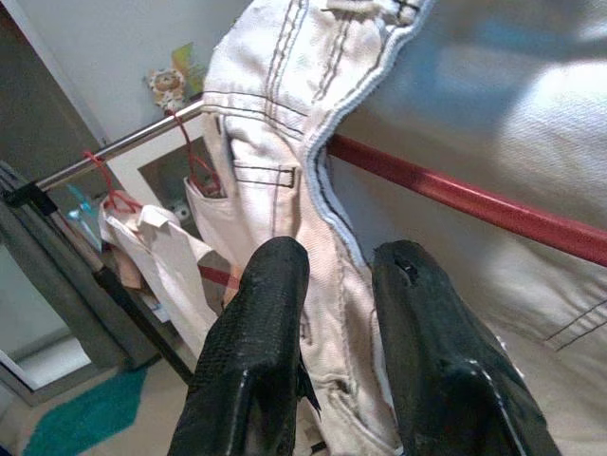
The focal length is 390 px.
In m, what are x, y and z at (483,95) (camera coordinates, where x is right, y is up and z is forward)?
(0.046, 0.034, 0.099)

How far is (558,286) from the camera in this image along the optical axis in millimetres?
108

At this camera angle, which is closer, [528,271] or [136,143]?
[528,271]

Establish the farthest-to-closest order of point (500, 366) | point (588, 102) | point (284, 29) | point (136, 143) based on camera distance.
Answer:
1. point (136, 143)
2. point (284, 29)
3. point (588, 102)
4. point (500, 366)

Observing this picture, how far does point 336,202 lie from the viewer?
107 millimetres

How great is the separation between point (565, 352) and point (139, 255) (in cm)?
61.3

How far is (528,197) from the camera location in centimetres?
10.1

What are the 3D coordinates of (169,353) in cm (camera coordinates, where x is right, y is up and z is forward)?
(-24.3, -22.6, 68.4)

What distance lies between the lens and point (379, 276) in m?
0.088

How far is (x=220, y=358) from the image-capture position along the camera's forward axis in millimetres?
61

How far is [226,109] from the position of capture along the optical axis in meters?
0.172

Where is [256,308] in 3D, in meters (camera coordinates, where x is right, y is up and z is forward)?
(-0.009, -0.014, 0.068)

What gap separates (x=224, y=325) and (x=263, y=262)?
1.8 centimetres

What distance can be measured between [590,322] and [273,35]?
141 millimetres

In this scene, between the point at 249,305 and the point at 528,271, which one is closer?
the point at 249,305

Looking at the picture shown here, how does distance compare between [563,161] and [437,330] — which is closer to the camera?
[437,330]

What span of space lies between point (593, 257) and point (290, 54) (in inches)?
4.36

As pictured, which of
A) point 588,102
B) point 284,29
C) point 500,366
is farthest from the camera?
point 284,29

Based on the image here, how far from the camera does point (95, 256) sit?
0.594 meters

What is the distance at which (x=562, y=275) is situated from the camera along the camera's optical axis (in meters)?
0.105

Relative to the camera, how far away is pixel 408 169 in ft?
0.374

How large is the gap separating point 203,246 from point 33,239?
0.859 m

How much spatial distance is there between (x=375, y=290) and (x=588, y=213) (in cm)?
5.5
